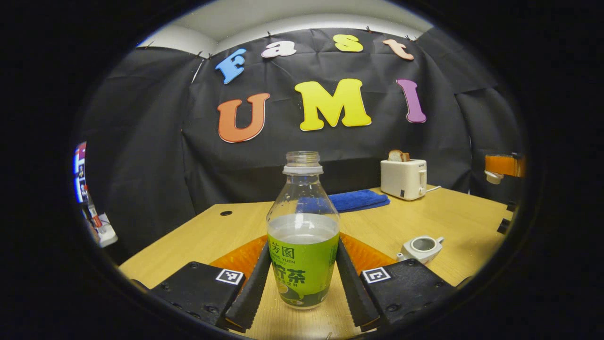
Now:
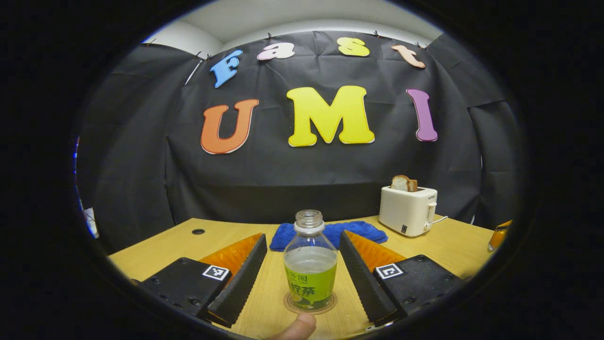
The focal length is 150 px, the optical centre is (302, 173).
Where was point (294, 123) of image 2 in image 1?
[303, 112]
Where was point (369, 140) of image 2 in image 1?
[367, 123]
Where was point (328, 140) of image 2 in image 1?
[333, 125]
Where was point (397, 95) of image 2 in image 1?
[388, 85]
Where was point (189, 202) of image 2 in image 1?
[210, 190]
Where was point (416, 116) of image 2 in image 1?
[406, 102]
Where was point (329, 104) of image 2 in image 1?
[332, 94]
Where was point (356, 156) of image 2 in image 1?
[357, 137]
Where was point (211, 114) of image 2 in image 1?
[225, 108]
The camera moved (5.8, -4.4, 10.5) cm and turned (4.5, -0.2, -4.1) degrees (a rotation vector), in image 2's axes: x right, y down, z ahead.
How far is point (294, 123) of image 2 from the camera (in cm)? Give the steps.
Same point in image 1: (303, 112)
Lens distortion: too large to triangulate
Depth by eye ≈ 53.6 cm
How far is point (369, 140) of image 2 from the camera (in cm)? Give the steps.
Same point in image 1: (367, 123)
Lens distortion: too large to triangulate
Depth by eye ≈ 50.8 cm
